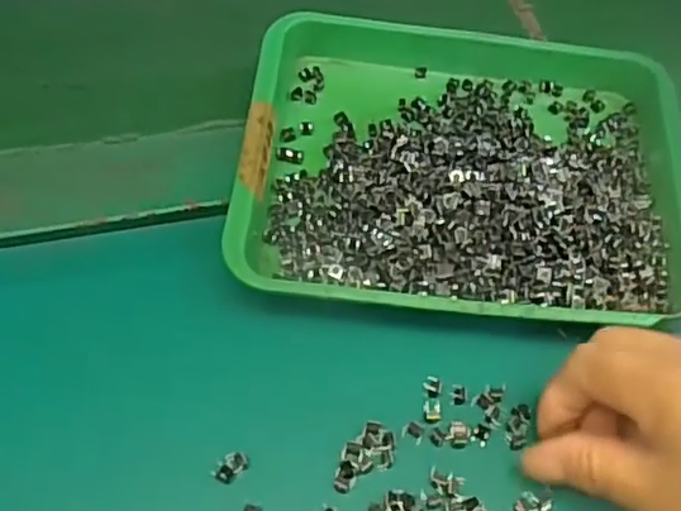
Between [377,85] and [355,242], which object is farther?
[377,85]

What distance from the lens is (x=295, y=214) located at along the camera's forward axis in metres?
0.350

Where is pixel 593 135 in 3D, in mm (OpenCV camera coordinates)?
(133, -63, 384)

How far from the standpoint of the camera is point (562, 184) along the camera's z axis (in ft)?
1.149

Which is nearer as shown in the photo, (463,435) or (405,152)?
(463,435)

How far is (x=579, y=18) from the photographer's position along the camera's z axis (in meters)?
1.797

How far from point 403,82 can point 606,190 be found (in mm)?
123

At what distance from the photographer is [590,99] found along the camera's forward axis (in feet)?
1.310

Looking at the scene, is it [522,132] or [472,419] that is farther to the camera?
[522,132]

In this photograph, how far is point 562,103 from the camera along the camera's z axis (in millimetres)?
396

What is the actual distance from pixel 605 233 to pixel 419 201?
0.289 feet

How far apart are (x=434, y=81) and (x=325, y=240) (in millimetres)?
122

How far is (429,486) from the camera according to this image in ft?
0.932

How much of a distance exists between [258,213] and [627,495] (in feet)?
0.643

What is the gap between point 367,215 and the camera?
0.342m

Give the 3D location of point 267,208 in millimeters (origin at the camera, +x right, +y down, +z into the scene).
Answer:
(-35, -23, 354)

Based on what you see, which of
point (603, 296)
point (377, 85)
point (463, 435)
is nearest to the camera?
point (463, 435)

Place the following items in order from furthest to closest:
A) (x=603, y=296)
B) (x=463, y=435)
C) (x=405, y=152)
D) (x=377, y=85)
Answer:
(x=377, y=85) → (x=405, y=152) → (x=603, y=296) → (x=463, y=435)

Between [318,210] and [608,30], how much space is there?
1583 millimetres

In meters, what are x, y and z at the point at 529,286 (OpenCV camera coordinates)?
(0.082, 0.013, 0.316)

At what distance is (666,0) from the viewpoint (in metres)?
1.763

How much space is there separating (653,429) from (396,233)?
140 millimetres

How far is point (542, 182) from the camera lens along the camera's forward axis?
1.139 feet
